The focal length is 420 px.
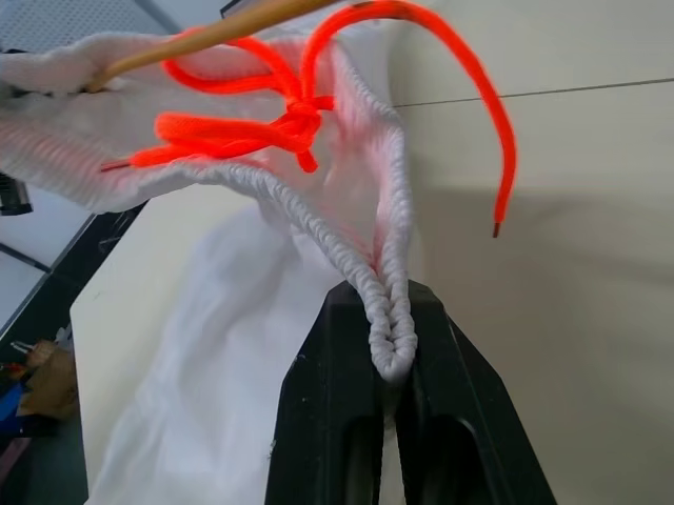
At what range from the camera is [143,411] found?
1.035ft

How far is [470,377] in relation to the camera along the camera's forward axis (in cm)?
6.0

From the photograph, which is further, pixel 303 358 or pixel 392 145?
pixel 392 145

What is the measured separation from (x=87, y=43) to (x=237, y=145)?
6.0 centimetres

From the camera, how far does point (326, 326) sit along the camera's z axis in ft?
0.216

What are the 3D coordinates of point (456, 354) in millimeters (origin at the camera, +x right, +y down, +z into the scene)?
(19, 15, 63)

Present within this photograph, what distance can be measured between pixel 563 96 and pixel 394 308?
0.683 feet

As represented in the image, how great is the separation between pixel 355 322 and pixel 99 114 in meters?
0.106

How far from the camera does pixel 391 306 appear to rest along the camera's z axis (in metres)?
0.070

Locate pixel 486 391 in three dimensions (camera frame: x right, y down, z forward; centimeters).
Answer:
(2.2, 2.0, 5.9)

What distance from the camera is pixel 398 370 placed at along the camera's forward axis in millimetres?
61

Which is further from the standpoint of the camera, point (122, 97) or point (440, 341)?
point (122, 97)

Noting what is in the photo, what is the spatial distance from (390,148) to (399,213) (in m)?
0.022

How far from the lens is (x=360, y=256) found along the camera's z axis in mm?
76

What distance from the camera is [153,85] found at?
12.6cm

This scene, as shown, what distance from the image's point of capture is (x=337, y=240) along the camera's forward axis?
7.7 centimetres

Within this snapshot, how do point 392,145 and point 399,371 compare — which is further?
point 392,145
